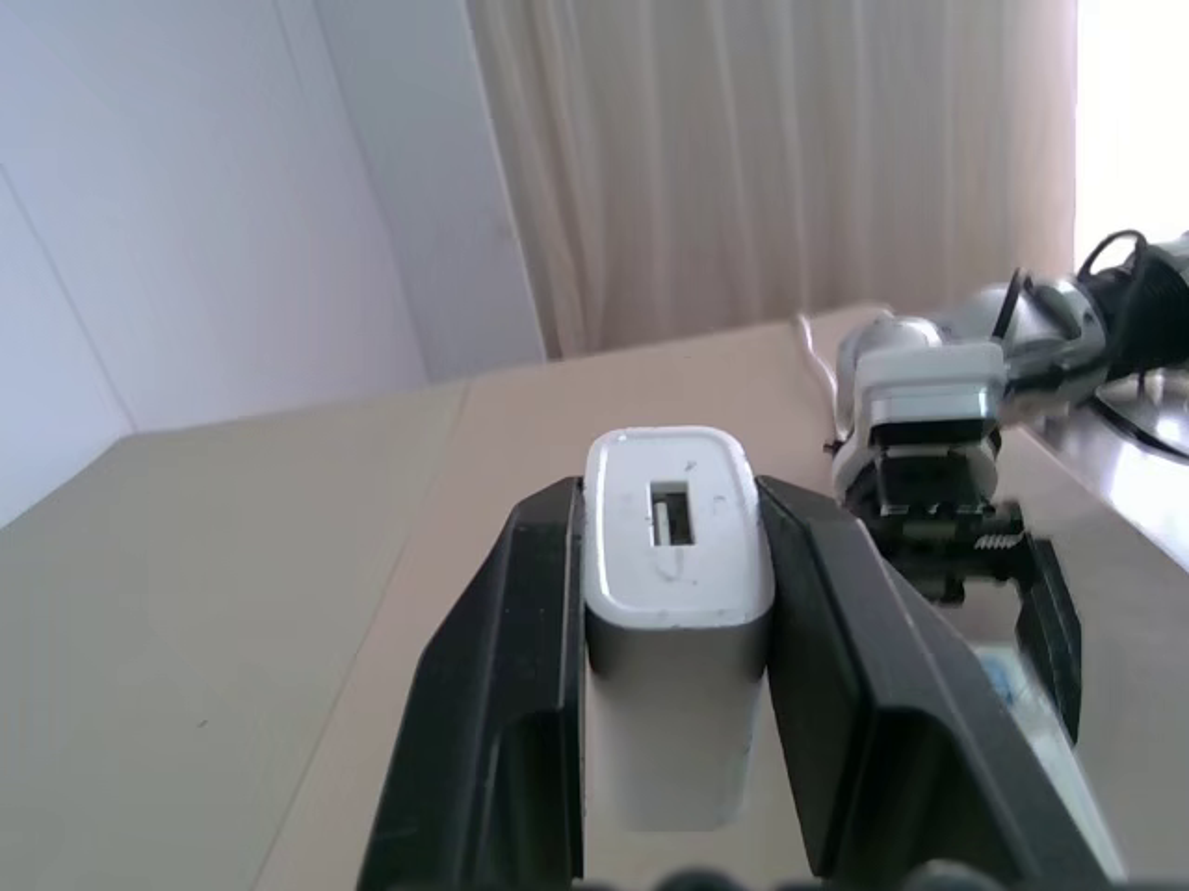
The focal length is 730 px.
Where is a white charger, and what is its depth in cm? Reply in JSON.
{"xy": [675, 546], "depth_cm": 8.5}
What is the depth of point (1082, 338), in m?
0.344
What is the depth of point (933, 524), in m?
0.274
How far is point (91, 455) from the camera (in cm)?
77.2
